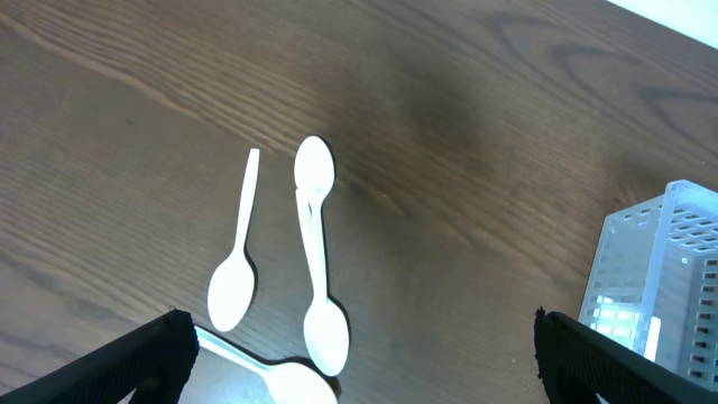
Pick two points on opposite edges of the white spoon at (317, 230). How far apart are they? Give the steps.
Real span ≈ 21.9 cm
Endpoints: (310, 137), (330, 375)
Span in the image = sqrt((330 - 310)^2 + (375 - 137)^2) = 239 px
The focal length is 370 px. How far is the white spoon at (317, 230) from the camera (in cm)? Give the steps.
Distance from the camera = focal length * real span / span in the image = 370 * 21.9 / 239 = 33.9 cm
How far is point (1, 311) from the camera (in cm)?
31.0
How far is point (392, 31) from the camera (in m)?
0.405
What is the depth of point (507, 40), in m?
0.414
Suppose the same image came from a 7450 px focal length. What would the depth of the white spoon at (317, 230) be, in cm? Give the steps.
Distance from the camera = focal length * real span / span in the image = 7450 * 21.9 / 239 = 682.7 cm
